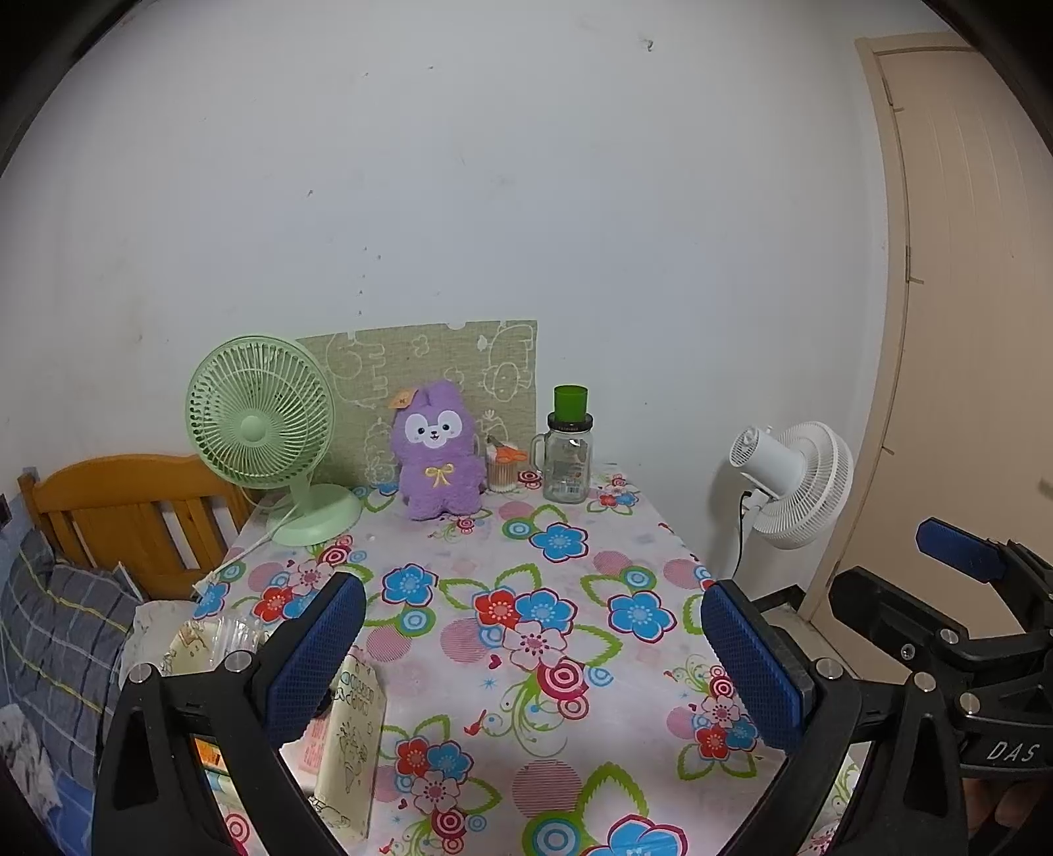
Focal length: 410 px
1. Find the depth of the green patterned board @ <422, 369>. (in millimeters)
673 mm
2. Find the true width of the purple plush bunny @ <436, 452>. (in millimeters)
128 mm
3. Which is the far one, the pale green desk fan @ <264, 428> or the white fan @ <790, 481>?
the white fan
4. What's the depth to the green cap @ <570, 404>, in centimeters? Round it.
61 cm
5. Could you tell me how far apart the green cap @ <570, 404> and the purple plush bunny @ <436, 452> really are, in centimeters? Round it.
22 cm
